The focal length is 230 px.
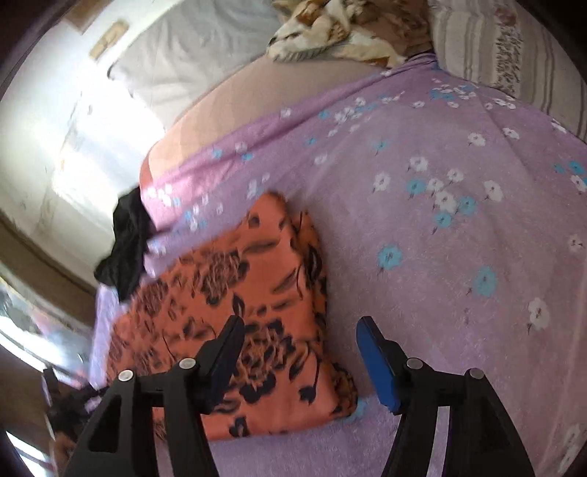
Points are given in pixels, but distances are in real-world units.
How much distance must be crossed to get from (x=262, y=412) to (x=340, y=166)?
29.5cm

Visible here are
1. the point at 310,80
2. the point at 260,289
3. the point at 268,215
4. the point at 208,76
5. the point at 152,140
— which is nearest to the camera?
the point at 260,289

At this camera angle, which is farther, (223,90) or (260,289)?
(223,90)

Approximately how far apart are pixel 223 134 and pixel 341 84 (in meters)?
0.275

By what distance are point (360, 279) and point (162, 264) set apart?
1.397 feet

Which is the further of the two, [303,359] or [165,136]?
[165,136]

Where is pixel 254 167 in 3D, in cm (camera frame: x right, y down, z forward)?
(-8.5, -17.9, 41.5)

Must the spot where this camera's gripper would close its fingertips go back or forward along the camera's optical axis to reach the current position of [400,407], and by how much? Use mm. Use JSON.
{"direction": "back", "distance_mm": 71}

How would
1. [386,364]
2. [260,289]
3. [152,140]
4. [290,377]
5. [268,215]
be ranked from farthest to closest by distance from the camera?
[152,140] > [268,215] > [260,289] > [290,377] > [386,364]

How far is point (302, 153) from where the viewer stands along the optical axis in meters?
0.359

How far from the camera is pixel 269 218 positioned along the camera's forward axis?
0.261 m

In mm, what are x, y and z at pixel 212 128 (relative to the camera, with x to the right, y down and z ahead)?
(-191, -292, 420)

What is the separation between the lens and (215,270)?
0.275 m

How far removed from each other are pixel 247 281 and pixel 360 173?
18.8 cm

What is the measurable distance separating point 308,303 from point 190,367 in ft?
0.392

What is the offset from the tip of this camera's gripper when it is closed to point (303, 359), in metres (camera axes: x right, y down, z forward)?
(0.003, 0.037, 0.023)

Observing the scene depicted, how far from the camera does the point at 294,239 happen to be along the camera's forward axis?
0.223 meters

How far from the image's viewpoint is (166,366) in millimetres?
224

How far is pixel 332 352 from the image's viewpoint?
0.169m

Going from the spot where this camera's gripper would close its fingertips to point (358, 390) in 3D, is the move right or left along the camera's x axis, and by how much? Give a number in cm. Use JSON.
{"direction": "right", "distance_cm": 4.4}

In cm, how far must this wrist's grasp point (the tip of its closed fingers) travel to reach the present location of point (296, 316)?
4.8

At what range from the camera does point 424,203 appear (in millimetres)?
191

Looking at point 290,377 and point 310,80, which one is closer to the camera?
point 290,377

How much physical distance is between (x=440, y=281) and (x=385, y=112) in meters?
0.307

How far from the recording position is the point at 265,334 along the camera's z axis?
0.184 meters

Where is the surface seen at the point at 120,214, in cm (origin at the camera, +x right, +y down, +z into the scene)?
(-60.4, -15.1, 58.5)

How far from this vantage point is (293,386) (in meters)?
0.145
